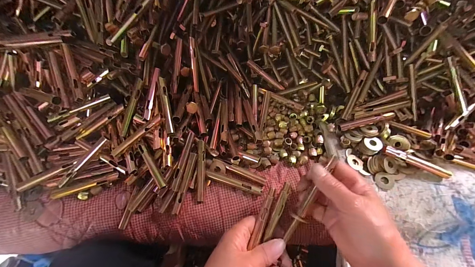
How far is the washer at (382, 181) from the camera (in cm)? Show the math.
Edge pixels: (373, 180), (394, 180)
Physical span ≈ 3.0 cm
Apparent span = 394 - 373 = 21 px
Focal length ≈ 200 px
Distance from the camera = focal length × physical span / apparent span = 200 × 3.0 / 21 = 28.6 cm
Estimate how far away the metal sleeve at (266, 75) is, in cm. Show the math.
Edge pixels: (247, 61), (282, 90)
Physical span ≈ 8.0 cm
Apparent span = √((282 - 247)² + (90 - 61)²) = 45 px
Distance from the camera = focal length × physical span / apparent span = 200 × 8.0 / 45 = 35.6 cm
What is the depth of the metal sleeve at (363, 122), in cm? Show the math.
Edge pixels: (338, 128), (394, 114)
Physical span ≈ 8.9 cm
Apparent span = √((394 - 338)² + (128 - 114)²) = 58 px
Distance from the camera = focal length × physical span / apparent span = 200 × 8.9 / 58 = 30.7 cm
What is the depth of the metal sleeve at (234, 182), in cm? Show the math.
Edge pixels: (205, 173), (261, 192)
Physical span ≈ 8.4 cm
Apparent span = √((261 - 205)² + (192 - 173)²) = 59 px
Distance from the camera = focal length × physical span / apparent span = 200 × 8.4 / 59 = 28.5 cm
